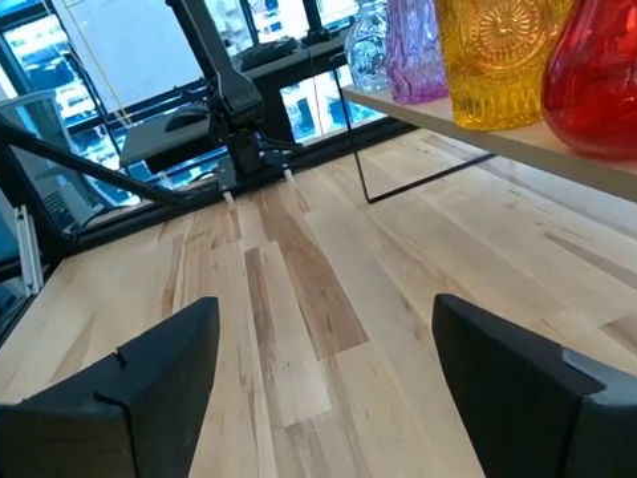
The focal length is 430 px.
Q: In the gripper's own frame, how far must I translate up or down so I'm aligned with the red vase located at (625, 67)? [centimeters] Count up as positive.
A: 6.0
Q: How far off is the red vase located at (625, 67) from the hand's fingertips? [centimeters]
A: 13.5
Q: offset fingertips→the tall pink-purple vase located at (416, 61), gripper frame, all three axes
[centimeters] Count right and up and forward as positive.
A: [8.4, 6.8, 25.1]
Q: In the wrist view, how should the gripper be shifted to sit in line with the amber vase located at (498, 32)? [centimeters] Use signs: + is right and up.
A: [8.8, 7.7]
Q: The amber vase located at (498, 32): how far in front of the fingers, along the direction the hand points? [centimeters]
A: 12.8
